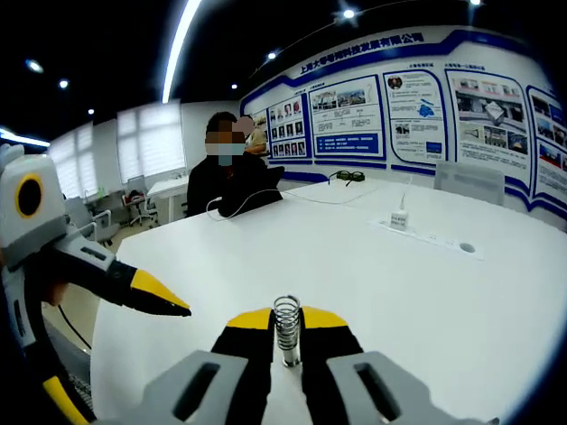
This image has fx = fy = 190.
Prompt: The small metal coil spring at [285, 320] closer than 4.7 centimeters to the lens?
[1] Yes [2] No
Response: [2] No

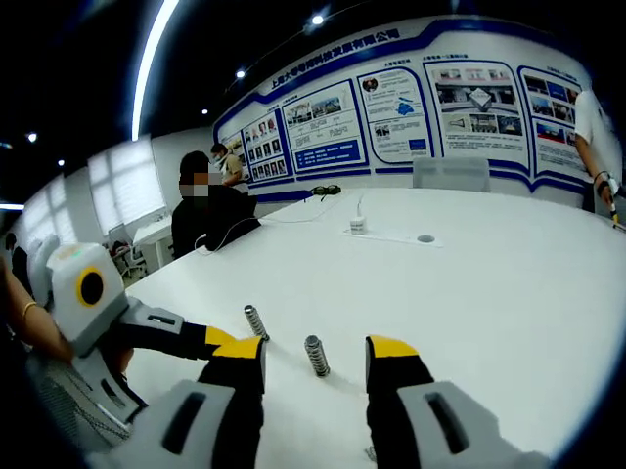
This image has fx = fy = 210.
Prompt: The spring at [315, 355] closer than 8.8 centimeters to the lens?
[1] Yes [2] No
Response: [2] No

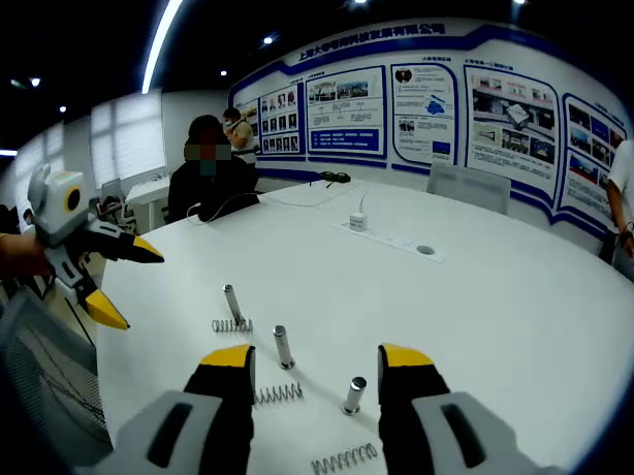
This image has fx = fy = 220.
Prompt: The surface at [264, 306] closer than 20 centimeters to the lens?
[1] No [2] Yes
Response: [1] No

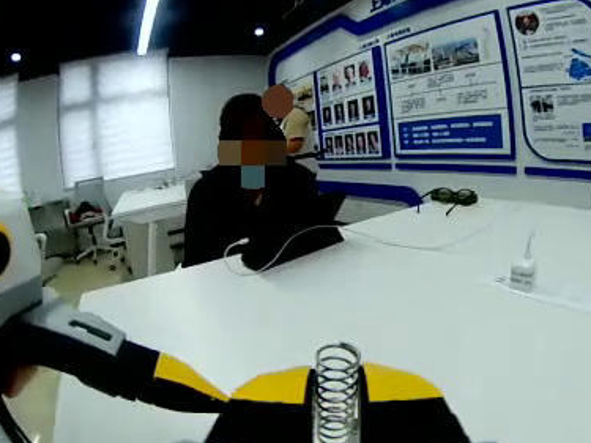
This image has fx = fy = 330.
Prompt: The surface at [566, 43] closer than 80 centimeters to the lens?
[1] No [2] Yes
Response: [1] No

